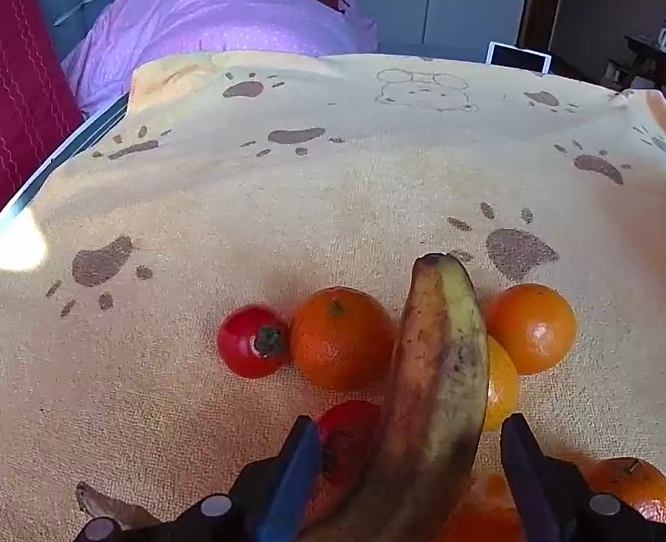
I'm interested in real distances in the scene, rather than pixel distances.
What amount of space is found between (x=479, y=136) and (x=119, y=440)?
0.315 m

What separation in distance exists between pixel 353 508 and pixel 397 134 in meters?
0.268

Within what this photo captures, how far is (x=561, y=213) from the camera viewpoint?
0.243 m

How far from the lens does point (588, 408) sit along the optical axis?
0.146 m

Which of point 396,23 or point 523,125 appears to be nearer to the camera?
point 523,125

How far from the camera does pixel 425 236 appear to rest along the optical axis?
0.224 m

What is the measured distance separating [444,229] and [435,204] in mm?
21

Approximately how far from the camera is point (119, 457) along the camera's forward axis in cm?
13.9

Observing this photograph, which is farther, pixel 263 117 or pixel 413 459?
pixel 263 117

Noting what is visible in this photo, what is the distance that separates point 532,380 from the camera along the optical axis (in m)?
0.160

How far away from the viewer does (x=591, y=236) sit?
0.750 feet

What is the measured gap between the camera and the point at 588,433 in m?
0.138

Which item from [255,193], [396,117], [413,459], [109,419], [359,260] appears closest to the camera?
[413,459]

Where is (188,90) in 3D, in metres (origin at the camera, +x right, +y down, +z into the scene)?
(-0.160, -0.193, 0.403)

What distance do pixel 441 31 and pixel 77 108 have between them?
322.8cm

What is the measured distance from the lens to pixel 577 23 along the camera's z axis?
140.67 inches

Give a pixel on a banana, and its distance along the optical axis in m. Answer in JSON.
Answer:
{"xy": [421, 446], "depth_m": 0.094}

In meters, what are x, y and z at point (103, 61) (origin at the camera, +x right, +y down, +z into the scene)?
(-0.717, -0.636, 1.017)
